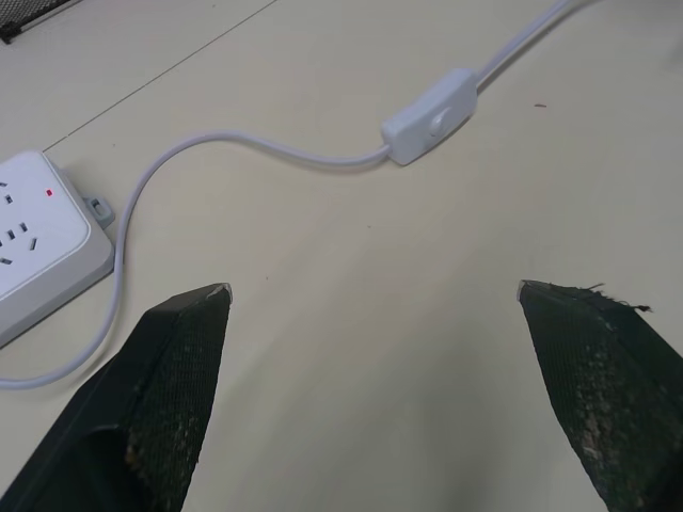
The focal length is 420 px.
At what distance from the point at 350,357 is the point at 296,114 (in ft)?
0.53

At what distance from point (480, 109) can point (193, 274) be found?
183 millimetres

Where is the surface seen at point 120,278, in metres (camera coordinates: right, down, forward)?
(-0.114, 0.011, 0.216)

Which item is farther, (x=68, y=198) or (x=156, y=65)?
(x=156, y=65)

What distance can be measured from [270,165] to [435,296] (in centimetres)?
12.2

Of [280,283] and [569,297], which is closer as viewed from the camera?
[569,297]

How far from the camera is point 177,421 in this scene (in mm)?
70

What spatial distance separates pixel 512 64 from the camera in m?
0.26

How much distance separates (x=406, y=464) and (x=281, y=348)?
7.0 cm

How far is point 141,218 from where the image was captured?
237 millimetres

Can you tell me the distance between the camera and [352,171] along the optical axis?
9.12 inches

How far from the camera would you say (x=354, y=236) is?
208 mm

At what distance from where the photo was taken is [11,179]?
226 mm

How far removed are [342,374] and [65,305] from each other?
0.15 meters

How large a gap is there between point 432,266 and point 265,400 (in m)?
0.09

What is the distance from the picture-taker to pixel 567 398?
8.1cm

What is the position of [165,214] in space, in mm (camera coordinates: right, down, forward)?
(-98, -24, 235)

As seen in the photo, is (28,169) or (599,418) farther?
(28,169)

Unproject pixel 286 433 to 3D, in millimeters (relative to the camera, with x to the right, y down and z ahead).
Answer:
(-21, 67, 160)

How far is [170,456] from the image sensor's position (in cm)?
6.6

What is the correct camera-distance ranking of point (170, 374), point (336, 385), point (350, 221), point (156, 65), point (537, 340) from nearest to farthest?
point (170, 374) < point (537, 340) < point (336, 385) < point (350, 221) < point (156, 65)

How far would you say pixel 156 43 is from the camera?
0.34 metres

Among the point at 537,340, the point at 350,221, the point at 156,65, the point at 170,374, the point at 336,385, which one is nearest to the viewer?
the point at 170,374
